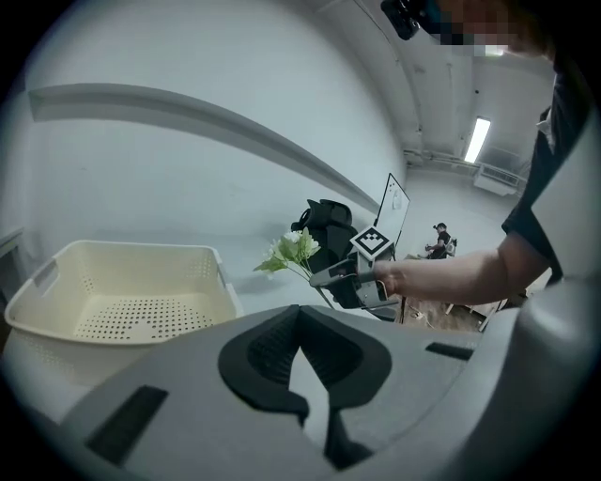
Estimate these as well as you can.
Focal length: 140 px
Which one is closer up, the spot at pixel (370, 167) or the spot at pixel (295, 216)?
spot at pixel (295, 216)
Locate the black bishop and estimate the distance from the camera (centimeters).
not found
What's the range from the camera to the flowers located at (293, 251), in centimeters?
38
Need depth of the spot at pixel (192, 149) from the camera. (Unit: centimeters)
63
